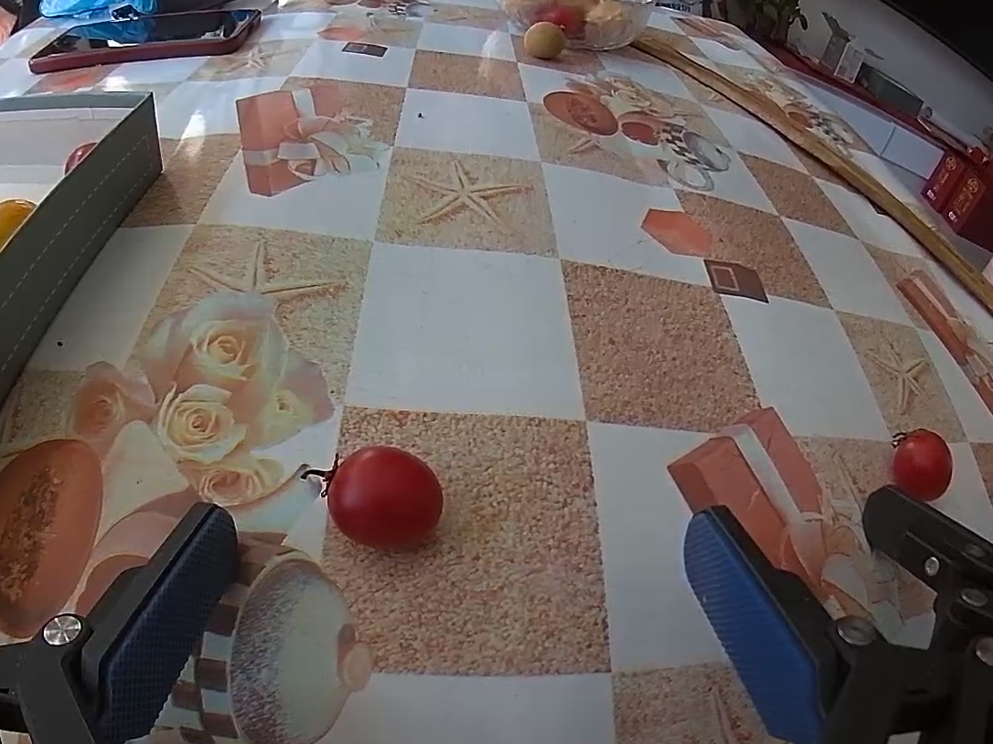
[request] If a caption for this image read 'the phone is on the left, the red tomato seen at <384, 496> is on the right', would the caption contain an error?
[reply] no
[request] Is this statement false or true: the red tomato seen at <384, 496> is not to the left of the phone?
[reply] true
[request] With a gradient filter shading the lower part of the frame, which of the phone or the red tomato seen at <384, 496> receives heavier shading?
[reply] the red tomato
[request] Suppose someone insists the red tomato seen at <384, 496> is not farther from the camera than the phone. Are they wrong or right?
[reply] right
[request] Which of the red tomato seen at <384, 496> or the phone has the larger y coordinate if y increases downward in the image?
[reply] the red tomato
